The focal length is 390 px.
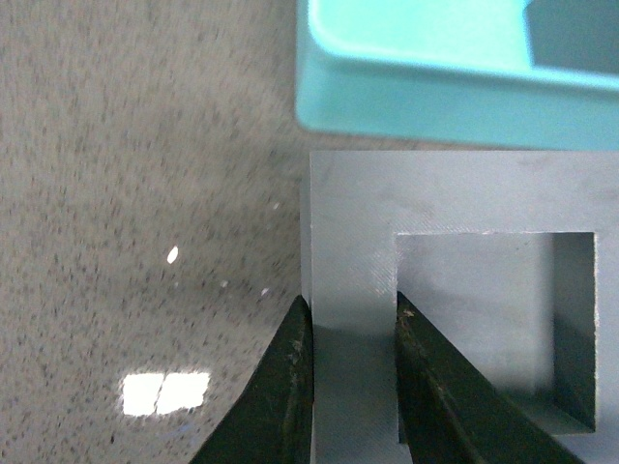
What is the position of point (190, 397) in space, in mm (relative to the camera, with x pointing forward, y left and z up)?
(211, 65, -88)

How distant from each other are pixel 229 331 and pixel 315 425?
0.458ft

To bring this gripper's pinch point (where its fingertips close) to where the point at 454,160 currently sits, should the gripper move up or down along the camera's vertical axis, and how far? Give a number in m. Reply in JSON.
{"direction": "up", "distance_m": 0.037}

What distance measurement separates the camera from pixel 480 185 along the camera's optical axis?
92mm

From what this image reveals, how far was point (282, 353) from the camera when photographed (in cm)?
7.7

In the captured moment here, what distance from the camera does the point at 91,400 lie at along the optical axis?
0.665 feet

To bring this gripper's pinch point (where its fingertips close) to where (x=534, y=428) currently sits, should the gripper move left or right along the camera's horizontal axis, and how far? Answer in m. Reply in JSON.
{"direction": "right", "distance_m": 0.025}

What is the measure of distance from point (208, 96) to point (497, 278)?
200 mm

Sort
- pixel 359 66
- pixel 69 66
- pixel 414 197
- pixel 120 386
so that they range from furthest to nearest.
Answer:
pixel 69 66
pixel 120 386
pixel 359 66
pixel 414 197

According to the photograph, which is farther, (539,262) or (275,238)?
(275,238)

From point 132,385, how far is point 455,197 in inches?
7.68

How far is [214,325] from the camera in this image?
0.219 m

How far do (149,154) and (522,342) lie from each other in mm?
210

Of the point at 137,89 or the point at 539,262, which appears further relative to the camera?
the point at 137,89

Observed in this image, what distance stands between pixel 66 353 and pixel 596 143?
1.047ft

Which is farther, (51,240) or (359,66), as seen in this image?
(51,240)

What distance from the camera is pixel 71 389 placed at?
0.202 m

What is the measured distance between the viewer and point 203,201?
228mm

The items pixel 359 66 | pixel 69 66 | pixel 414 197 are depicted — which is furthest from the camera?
pixel 69 66

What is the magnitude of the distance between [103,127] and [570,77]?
237mm

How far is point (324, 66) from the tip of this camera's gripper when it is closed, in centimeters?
11.0

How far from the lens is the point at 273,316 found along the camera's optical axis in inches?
8.84

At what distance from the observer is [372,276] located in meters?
0.089

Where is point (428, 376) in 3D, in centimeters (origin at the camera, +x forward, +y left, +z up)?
(7.2, -2.3, -2.6)

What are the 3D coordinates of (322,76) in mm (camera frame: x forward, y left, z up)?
(174, -6, 73)

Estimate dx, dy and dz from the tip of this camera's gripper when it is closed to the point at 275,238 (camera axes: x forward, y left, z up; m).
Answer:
(0.130, 0.030, 0.018)

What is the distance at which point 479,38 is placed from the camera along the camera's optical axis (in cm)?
27.4
